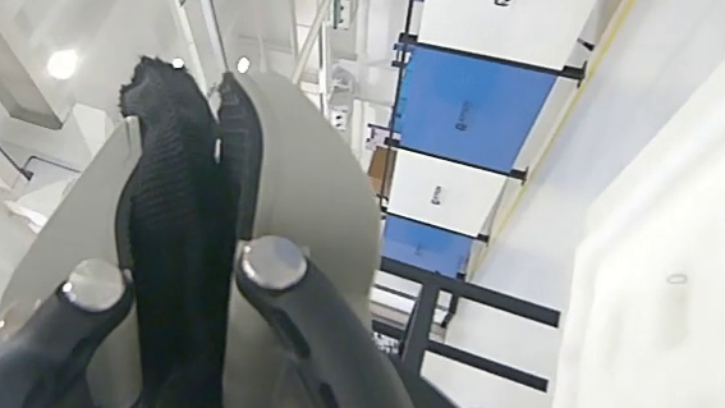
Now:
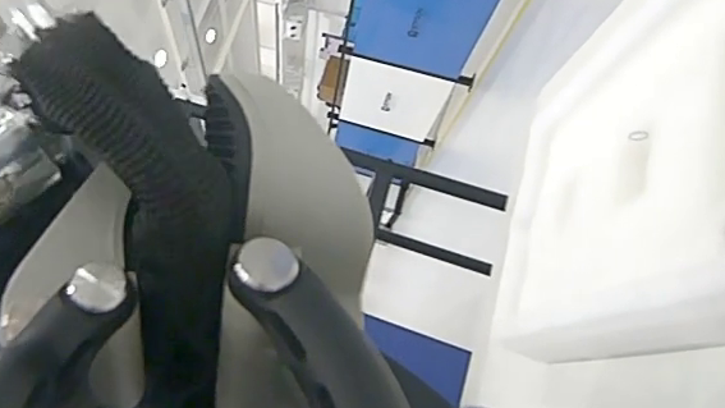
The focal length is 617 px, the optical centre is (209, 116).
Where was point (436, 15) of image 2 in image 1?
[484, 109]
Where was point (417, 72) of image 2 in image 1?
[467, 165]
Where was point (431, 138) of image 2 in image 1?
[485, 233]
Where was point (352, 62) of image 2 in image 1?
[399, 153]
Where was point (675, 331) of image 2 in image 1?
out of view
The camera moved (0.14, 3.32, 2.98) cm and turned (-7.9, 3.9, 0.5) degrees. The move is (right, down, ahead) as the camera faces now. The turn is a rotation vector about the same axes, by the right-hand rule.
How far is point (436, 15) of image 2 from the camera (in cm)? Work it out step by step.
In image 1: (484, 109)
Lens distortion: small
Corrected for the turn = (484, 109) rotated by (7.9, -3.9, -0.5) degrees = (437, 22)
Parallax in y = 22 − 15 = 7 px, too small to triangulate
Depth by eye ≈ 413.2 cm
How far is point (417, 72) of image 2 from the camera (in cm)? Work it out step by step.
In image 1: (467, 165)
Lens distortion: small
Corrected for the turn = (467, 165) rotated by (7.9, -3.9, -0.5) degrees = (419, 78)
Parallax in y = 78 − 72 = 6 px, too small to triangulate
Depth by eye ≈ 458.9 cm
